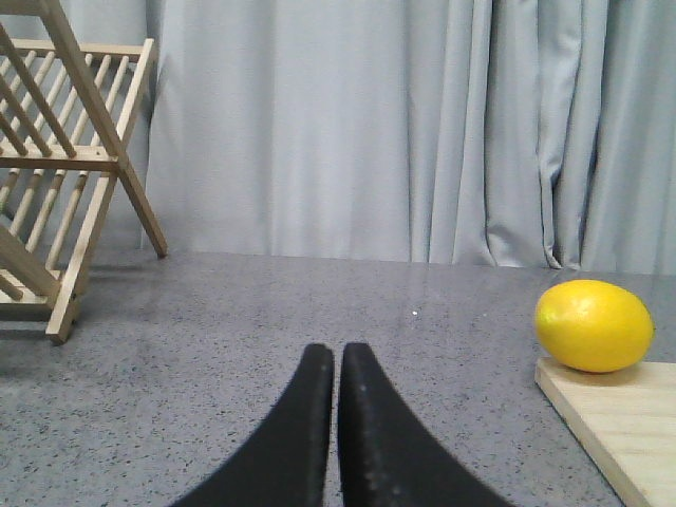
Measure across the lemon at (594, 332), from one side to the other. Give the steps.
Physical span ≈ 6.2 cm
Edge pixels: (594, 280), (594, 371)
Apparent span = 371 - 280 = 91 px
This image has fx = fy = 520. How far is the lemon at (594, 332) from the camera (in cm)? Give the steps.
Distance from the camera = focal length * physical span / apparent span = 520 * 6.2 / 91 = 35.4 cm
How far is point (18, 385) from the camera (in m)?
0.37
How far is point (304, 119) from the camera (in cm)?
72.5
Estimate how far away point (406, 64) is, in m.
0.69
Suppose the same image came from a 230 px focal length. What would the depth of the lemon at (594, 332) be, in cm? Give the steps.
Distance from the camera = focal length * physical span / apparent span = 230 * 6.2 / 91 = 15.7 cm
